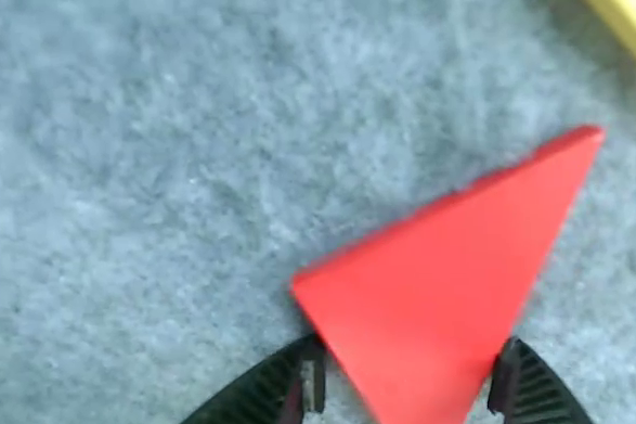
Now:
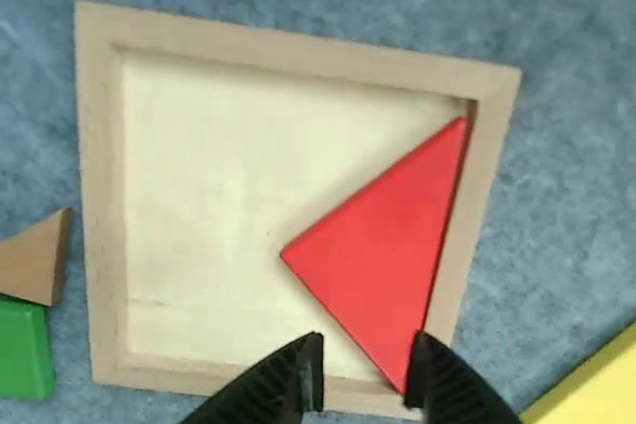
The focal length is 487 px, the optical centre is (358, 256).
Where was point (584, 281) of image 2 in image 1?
out of view
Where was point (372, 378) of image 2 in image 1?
out of view
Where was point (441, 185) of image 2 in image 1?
out of view
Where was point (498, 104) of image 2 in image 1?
out of view
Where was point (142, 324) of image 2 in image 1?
out of view
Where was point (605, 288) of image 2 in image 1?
out of view
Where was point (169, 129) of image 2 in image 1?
out of view
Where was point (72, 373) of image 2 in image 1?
out of view
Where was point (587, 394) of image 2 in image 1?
out of view
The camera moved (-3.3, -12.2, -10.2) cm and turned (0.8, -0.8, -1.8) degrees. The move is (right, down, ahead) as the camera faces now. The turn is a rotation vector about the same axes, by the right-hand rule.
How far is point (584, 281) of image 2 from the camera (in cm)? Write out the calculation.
Match in image 1: out of view, so can't triangulate
Depth by eye: about 16.4 cm
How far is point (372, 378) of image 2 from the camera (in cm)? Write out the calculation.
Match in image 1: out of view, so can't triangulate
Depth by eye: about 17.4 cm
